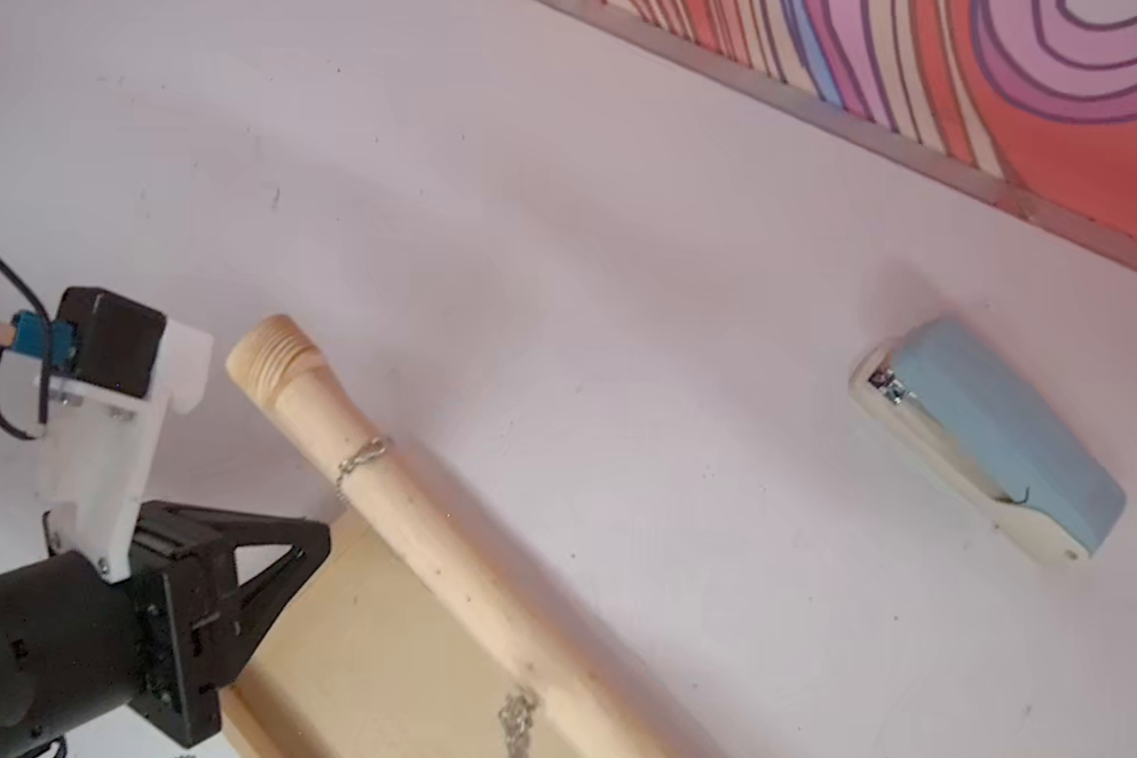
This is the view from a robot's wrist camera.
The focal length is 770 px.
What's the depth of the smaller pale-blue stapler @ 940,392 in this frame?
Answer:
The camera is 41.6cm from the smaller pale-blue stapler @ 940,392.
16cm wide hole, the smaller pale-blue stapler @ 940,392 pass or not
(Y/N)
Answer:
Y
